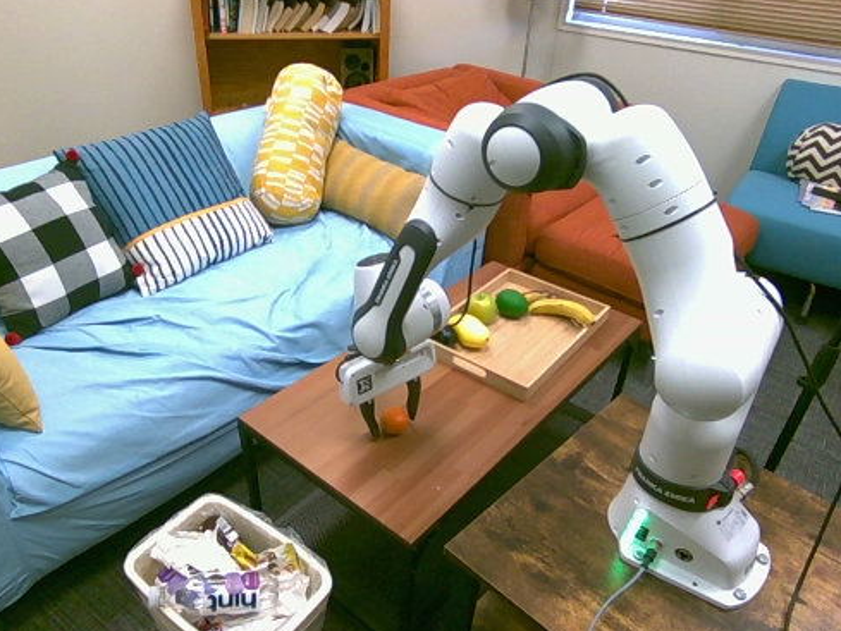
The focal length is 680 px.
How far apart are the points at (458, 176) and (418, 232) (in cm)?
9.4
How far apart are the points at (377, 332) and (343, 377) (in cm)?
18.7
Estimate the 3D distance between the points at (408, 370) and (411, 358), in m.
0.02
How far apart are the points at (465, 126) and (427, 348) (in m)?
0.48
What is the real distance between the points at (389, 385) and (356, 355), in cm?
9.5
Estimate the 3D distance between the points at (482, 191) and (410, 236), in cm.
11.7
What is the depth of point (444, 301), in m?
1.11
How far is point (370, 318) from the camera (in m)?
1.04
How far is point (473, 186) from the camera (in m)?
0.91
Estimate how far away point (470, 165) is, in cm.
89.5
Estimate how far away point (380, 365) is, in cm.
121.8
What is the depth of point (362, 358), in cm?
121.0
